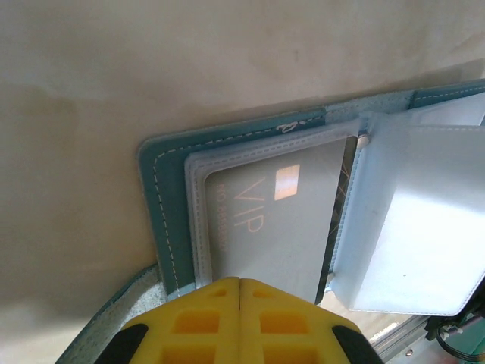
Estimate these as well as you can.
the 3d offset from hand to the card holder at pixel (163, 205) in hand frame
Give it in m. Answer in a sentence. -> Seen from the gripper's frame, the fingertips reach the card holder at pixel (163, 205) by moving 0.020 m to the left, 0.032 m up and 0.001 m back.
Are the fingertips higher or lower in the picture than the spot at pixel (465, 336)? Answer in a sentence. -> The fingertips are higher in the picture.
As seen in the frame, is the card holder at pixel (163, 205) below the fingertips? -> No.
